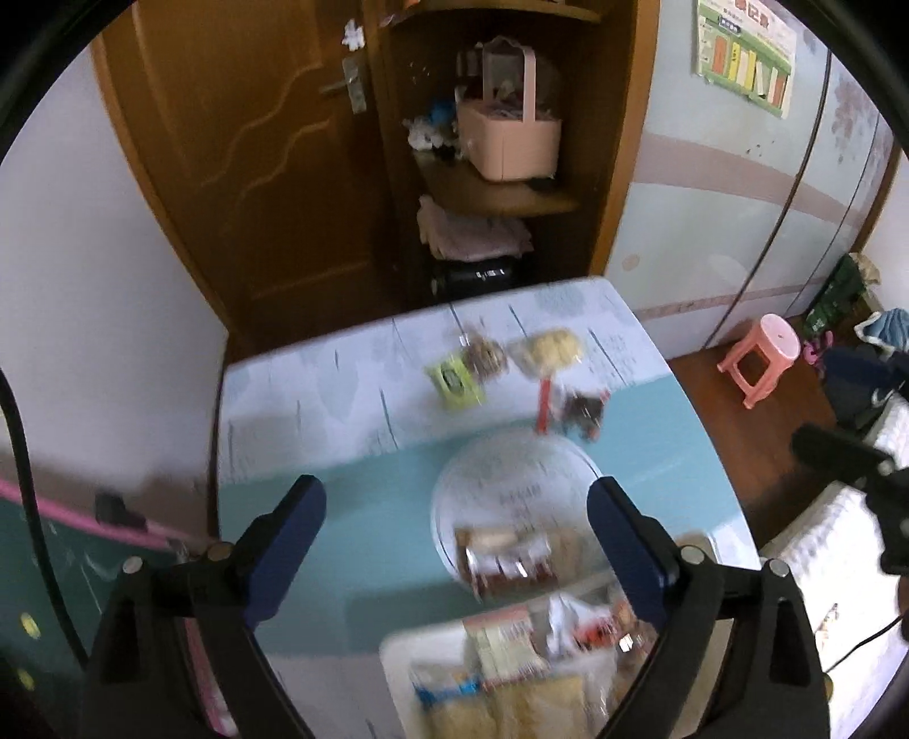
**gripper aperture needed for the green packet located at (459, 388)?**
Just about 4.7 centimetres.

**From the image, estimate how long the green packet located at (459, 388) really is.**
6.8 centimetres, roughly.

